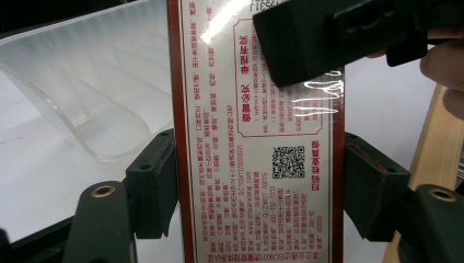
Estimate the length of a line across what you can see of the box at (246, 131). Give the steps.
True size ≈ 4.4 cm
Opposite edges: (187, 131), (332, 131)
Apparent size = 332 - 187 = 145 px
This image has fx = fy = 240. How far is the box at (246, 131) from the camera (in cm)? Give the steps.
Depth = focal length × true size / apparent size = 240 × 4.4 / 145 = 7.3 cm
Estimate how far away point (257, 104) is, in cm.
7.2
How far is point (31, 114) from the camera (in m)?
0.268
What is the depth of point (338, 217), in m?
0.077
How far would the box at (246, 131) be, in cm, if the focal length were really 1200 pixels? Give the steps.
Depth = focal length × true size / apparent size = 1200 × 4.4 / 145 = 36.4 cm
